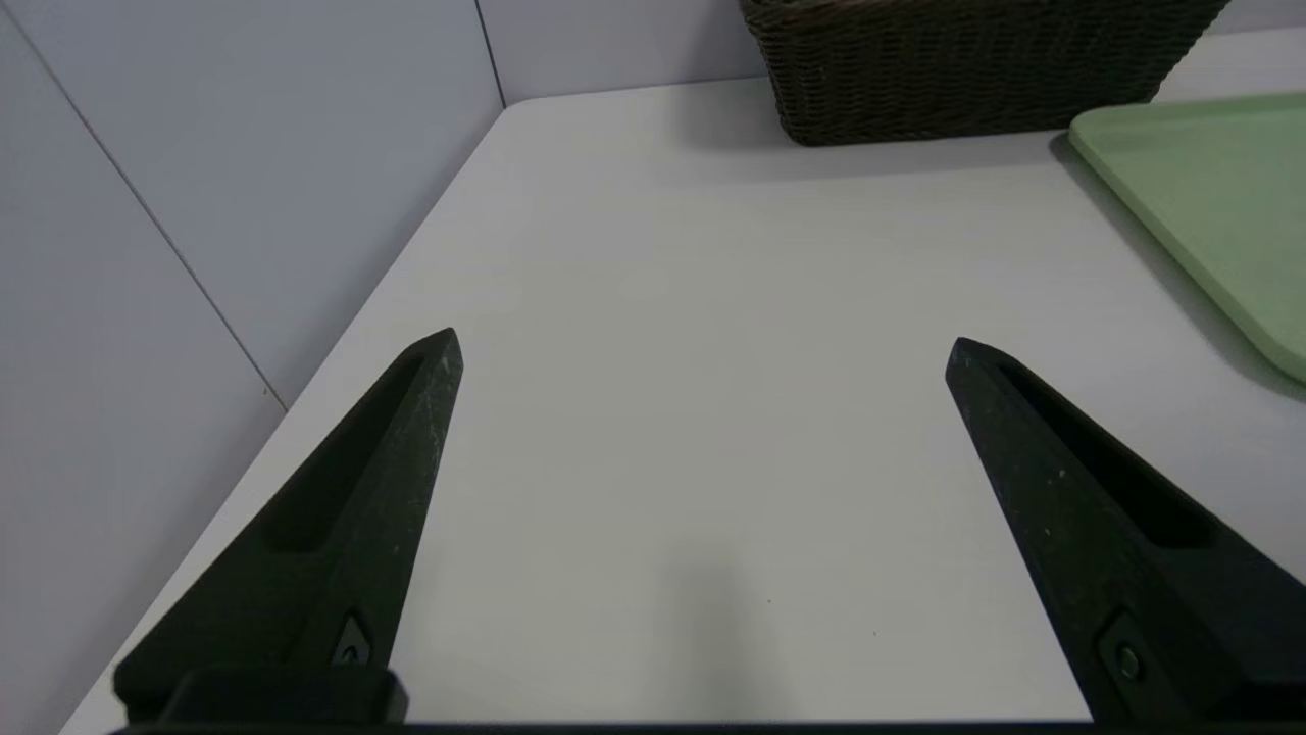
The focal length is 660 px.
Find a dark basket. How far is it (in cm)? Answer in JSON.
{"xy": [895, 69], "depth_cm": 40.8}
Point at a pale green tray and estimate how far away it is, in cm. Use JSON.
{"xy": [1199, 161], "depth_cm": 37.9}
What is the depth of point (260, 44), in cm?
31.9
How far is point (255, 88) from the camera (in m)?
0.315
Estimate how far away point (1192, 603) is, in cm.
6.8
